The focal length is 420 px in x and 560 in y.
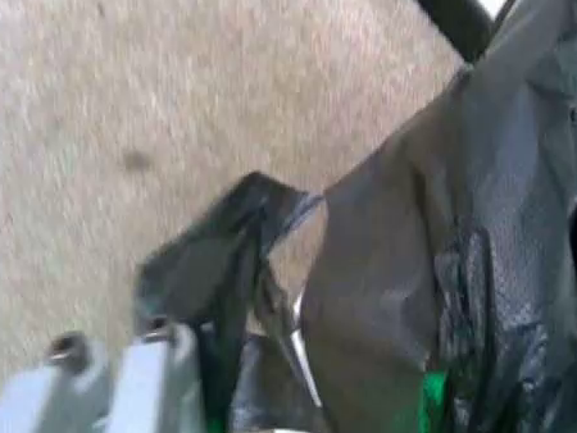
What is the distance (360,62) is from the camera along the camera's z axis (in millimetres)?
434

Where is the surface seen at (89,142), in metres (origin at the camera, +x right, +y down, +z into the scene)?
(-0.139, -0.038, 0.308)

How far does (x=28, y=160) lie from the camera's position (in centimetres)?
29.1

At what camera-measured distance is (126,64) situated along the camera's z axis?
331 mm

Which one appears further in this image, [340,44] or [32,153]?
[340,44]

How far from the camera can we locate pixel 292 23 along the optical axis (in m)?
0.405

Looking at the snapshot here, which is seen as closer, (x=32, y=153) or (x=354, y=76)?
(x=32, y=153)

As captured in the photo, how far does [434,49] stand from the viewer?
19.29 inches

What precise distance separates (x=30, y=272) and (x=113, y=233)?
0.051 m

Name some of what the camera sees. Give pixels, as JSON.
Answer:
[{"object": "garbage bag", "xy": [498, 261]}]

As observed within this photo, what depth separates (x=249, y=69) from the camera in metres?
0.373

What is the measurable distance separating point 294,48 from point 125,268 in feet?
0.701

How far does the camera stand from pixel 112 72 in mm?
325

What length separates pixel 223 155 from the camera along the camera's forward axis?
0.345 metres

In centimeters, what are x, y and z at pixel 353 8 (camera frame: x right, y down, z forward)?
(7.0, -16.6, 44.4)

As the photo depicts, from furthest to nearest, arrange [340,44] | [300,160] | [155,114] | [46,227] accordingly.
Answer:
[340,44]
[300,160]
[155,114]
[46,227]

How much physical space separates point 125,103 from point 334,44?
0.673 ft

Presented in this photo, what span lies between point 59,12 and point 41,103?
0.056m
